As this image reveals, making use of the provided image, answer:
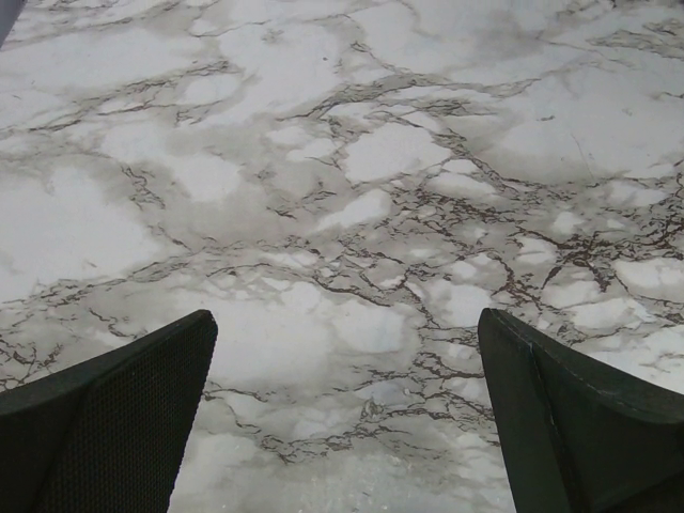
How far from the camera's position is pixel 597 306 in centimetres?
19.9

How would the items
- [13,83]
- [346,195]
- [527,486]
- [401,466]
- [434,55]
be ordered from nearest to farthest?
[527,486]
[401,466]
[346,195]
[434,55]
[13,83]

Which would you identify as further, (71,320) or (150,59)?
(150,59)

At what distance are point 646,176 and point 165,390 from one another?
24.4cm

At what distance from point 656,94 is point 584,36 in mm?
63

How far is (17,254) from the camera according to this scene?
242 millimetres

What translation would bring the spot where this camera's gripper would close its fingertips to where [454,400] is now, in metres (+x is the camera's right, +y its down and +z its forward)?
(0.045, 0.038, 0.035)

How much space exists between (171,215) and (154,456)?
16.0cm

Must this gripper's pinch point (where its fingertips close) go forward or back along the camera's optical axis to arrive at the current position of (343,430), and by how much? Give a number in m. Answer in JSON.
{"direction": "forward", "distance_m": 0.034}

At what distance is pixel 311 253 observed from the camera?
227 mm

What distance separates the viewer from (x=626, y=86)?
0.266m

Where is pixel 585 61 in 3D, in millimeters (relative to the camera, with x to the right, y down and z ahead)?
(151, -121, 280)

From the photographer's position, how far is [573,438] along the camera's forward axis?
3.22 inches

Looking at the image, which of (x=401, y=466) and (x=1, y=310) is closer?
(x=401, y=466)

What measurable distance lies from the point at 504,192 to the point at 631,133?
3.34 inches

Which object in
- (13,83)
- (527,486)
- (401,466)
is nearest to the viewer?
(527,486)

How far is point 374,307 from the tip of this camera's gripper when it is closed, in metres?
0.061

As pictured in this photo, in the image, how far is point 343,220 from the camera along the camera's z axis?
9.25 inches

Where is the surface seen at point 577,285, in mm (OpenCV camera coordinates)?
(107, 13, 204)

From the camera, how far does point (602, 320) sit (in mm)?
195

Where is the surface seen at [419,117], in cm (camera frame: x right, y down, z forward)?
(4.5, -8.1, 26.7)

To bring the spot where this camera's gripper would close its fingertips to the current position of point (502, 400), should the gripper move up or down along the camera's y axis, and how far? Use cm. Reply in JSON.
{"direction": "down", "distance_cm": 1.9}

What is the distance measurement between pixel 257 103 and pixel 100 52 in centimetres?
12.8

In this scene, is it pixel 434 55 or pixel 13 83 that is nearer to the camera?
pixel 434 55

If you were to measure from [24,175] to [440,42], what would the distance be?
0.865 feet

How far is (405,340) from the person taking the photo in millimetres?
199

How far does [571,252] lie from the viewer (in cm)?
21.3
